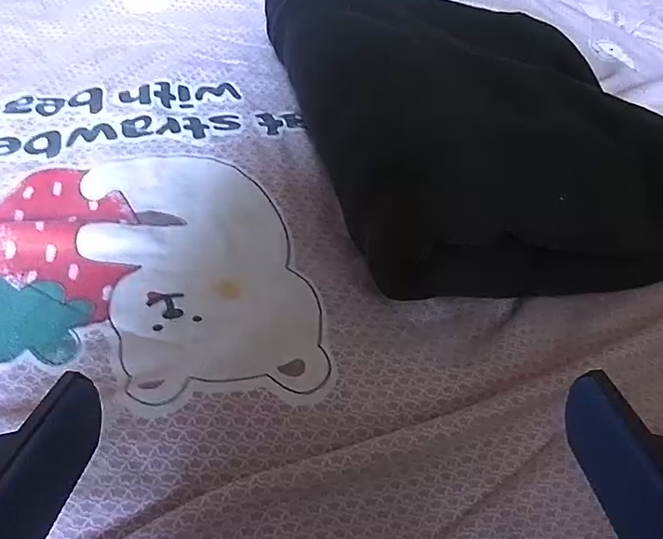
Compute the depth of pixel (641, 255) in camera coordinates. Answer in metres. Close to 0.246 metres.
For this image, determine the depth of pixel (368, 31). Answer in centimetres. Roughly 28.1 centimetres.
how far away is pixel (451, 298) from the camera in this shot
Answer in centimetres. About 23.4 centimetres.
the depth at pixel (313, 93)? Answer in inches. Around 10.8 inches.
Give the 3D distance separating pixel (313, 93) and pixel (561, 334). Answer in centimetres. Best guess: 16.3 centimetres.
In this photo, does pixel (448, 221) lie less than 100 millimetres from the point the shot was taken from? No
